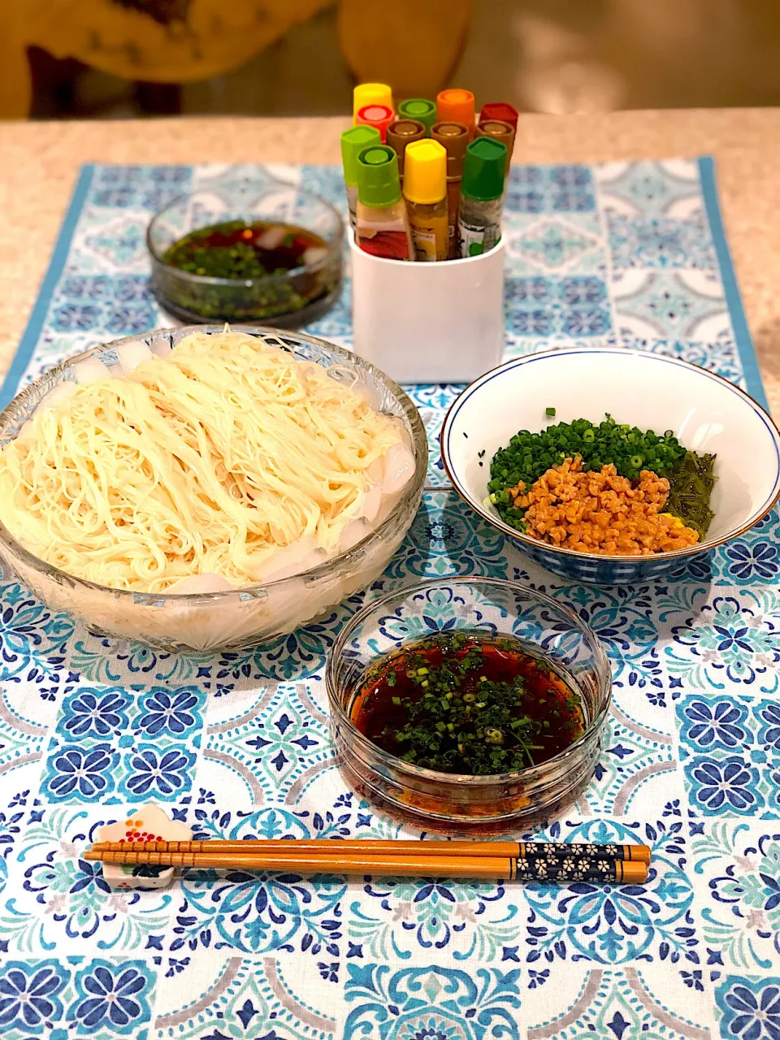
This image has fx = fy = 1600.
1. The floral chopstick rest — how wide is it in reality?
1.5 inches
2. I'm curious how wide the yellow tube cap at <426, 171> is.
0.8 inches
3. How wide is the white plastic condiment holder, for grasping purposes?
3.3 inches
